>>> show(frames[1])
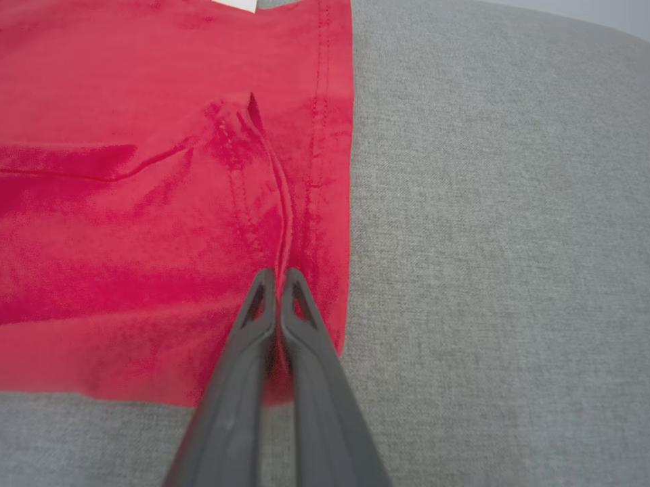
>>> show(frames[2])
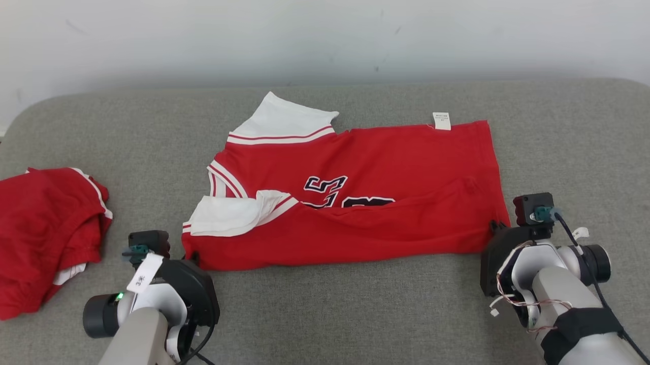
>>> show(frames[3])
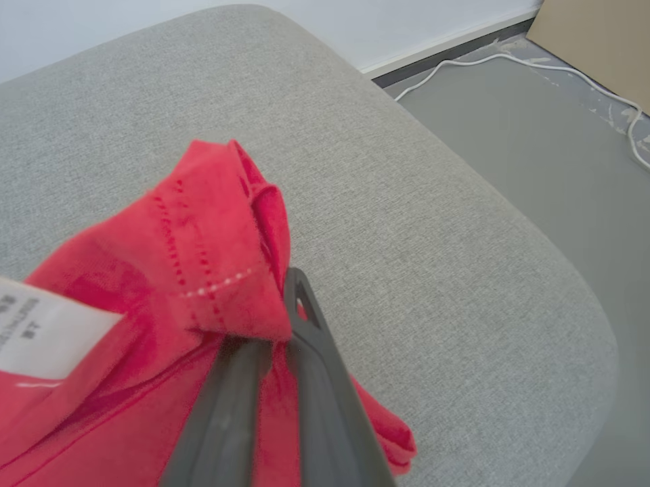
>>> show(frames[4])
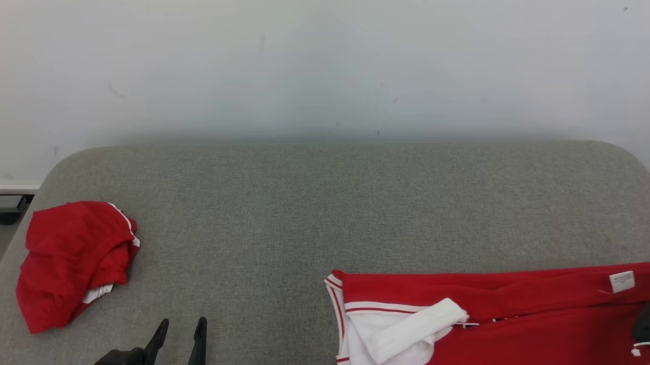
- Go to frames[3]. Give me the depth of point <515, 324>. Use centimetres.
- Around 19.7 cm
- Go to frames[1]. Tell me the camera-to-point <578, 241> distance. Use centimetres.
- Around 15.7 cm
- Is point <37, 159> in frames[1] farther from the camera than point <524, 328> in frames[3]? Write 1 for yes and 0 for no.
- 0
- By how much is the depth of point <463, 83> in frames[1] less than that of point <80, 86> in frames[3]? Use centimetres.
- 6.2 cm
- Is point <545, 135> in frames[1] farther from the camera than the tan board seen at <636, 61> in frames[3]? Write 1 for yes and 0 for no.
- 0
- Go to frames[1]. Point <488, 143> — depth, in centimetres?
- Around 17.2 cm
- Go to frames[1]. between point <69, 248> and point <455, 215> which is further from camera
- Point <455, 215>
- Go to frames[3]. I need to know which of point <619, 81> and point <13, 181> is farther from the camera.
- Point <619, 81>
